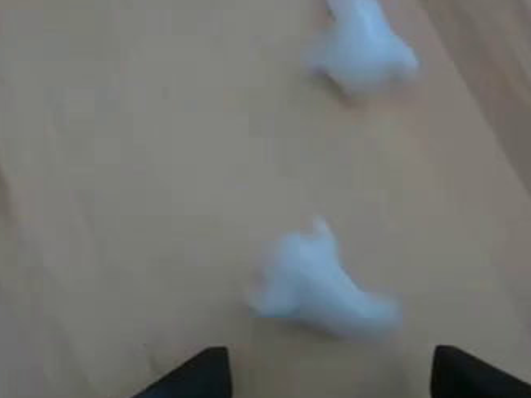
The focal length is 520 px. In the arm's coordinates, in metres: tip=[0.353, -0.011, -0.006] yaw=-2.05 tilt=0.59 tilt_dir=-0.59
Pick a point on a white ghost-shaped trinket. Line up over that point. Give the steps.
White ghost-shaped trinket: at (321, 289)
Where the gripper would land: (326, 364)
Error right in the picture ≈ -0.001 m
Error up in the picture ≈ 0.017 m
Picture right, in the arm's axes = (cos(yaw), sin(yaw)) = (cos(-2.05), sin(-2.05)) = (-0.461, -0.887)
Picture up, in the arm's axes = (-sin(yaw), cos(yaw)) = (0.887, -0.461)
Move = error right × picture right + error up × picture up = -0.001 × (-0.461, -0.887) + 0.017 × (0.887, -0.461) = (0.016, -0.007) m
New position = tip + move = (0.353, -0.011) + (0.016, -0.007) = (0.369, -0.018) m
Length of the move = √(0.016² + (-0.007)²) = 0.017 m
Lined up before moving (within 0.02 m)? 0.017 < 0.02, so yes
